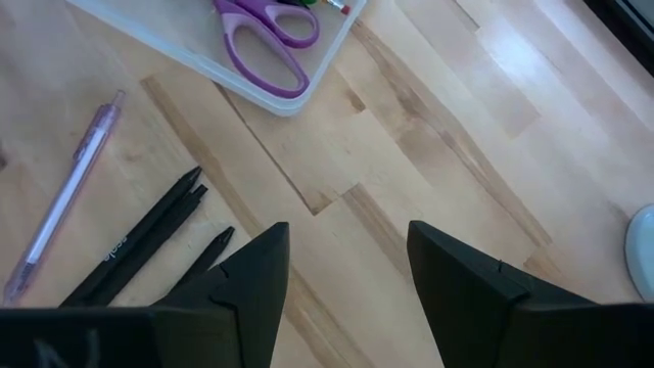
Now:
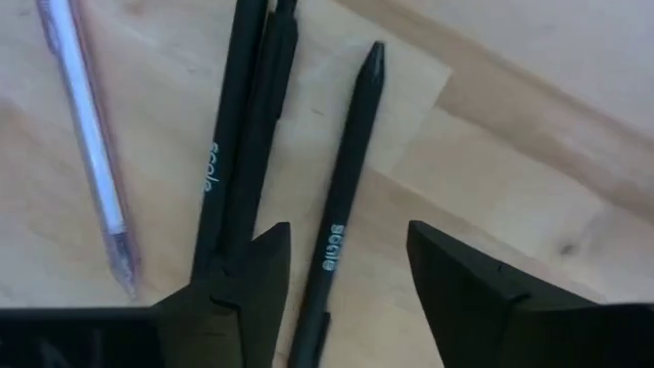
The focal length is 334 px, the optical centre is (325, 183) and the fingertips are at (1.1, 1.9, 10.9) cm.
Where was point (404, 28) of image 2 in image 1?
[247, 224]
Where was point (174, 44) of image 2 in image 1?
[137, 182]
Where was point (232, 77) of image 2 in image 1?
[156, 209]
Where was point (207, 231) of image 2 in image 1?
[87, 284]
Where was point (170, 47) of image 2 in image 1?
[134, 182]
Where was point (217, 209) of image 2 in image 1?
[101, 274]
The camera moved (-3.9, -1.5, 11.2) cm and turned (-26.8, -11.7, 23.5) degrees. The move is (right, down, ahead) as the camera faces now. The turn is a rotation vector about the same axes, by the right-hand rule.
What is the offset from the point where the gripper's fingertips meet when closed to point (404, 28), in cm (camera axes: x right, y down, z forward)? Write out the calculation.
In image 1: (247, 224)
Lens distortion: small
Corrected for the turn = (247, 224) rotated by (26.8, 11.7, -23.5) degrees = (305, 83)
Shift in x = 305 - 404 = -99 px
Pixels from centre = 305 - 325 = -20 px
Depth = (focal length * move right - pixels from centre * move ahead) / shift = (334 * (-3.9) - (-20) * 11.2) / (-99) = (-1302.6 - (-224)) / (-99) = -1078.6 / (-99) = 10.9 cm
Right of the camera = (x - centre x) * depth / focal length = (404 - 325) * 10.9 / 334 = 2.6 cm
Down from the camera = (y - centre y) * depth / focal length = (28 - 183) * 10.9 / 334 = -5.1 cm
From the fingertips = (right, down, depth) - fingertips = (2.6, -5.1, 10.9) - (1.1, 1.9, 10.9) = (1.5, -7.0, 0.0) cm
If I closed now, would that point be between the fingertips? no
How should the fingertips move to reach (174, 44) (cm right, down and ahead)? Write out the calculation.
In image 1: (137, 182)
Lens distortion: too large to triangulate
Depth by eye ~ 11.3 cm
Right of the camera = (x - centre x) * depth / focal length = (174 - 325) * 11.3 / 334 = -5.1 cm
Down from the camera = (y - centre y) * depth / focal length = (44 - 183) * 11.3 / 334 = -4.7 cm
From the fingertips = (right, down, depth) - fingertips = (-5.1, -4.7, 11.3) - (1.1, 1.9, 10.9) = (-6.2, -6.6, 0.4) cm
If I closed now, would that point be between the fingertips? no
